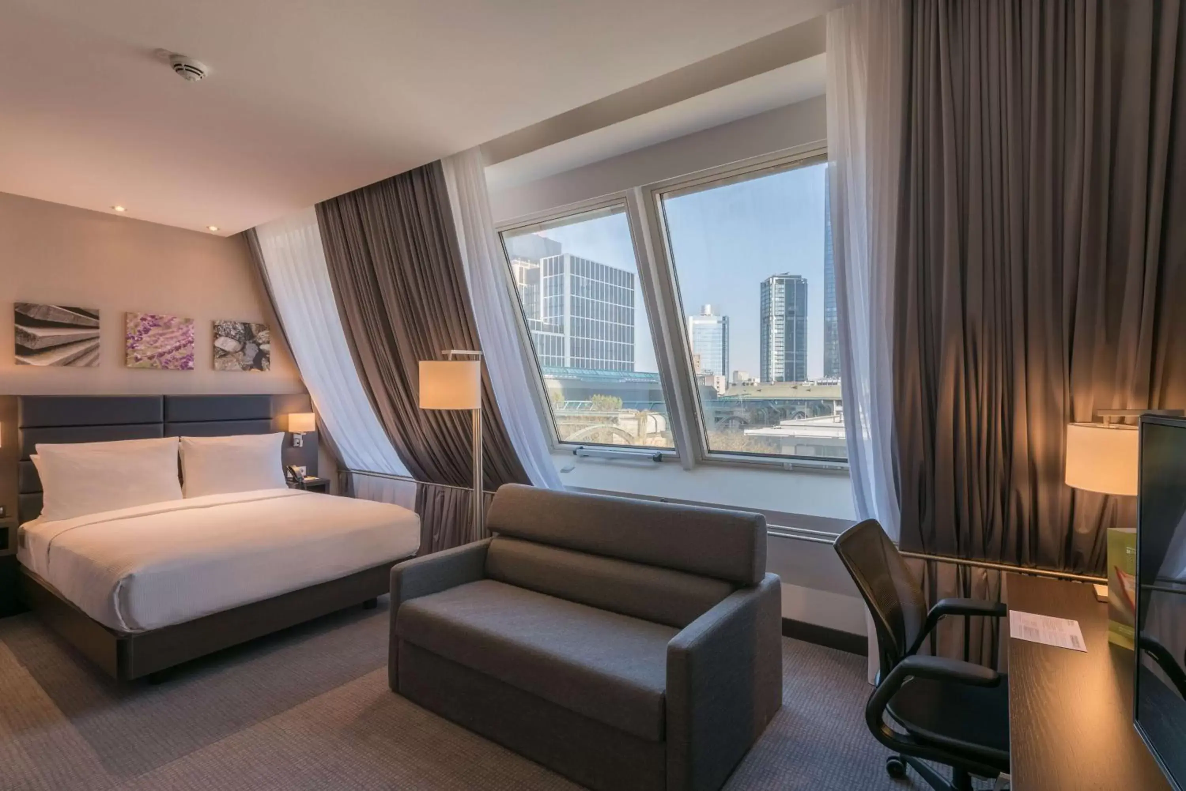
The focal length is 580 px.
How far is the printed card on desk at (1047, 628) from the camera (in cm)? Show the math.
Edge pixels: (1009, 625), (1084, 639)
Physical size ≈ 22.3 cm
Size in the image = sqrt((1084 - 1009)^2 + (639 - 625)^2) = 76 px
Distance from the camera = focal length * physical size / size in the image = 580 * 22.3 / 76 = 170.2 cm
